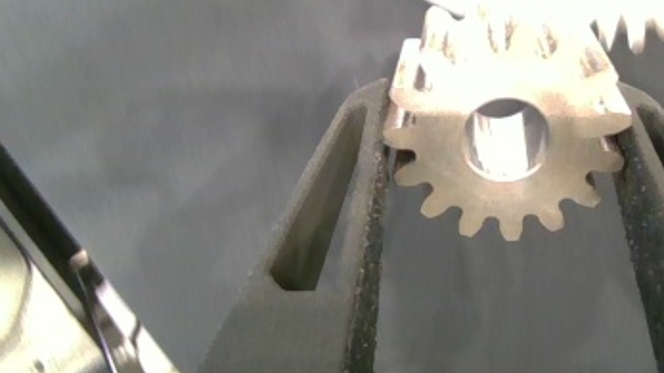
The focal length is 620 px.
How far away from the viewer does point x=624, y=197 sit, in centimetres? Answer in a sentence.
Point x=624, y=197 lies at roughly 10.2 centimetres from the camera.
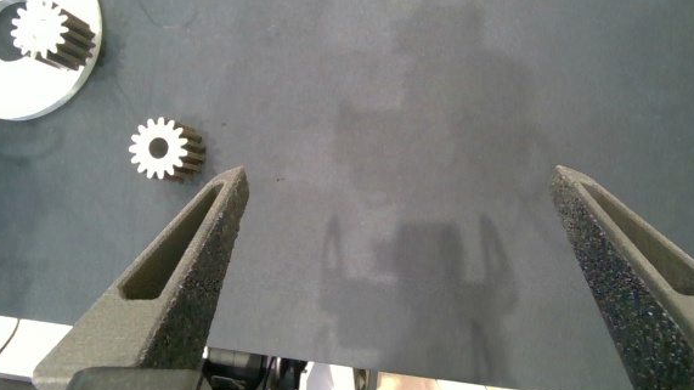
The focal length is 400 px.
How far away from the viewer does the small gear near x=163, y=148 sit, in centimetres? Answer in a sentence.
The small gear near x=163, y=148 lies at roughly 27.8 centimetres from the camera.
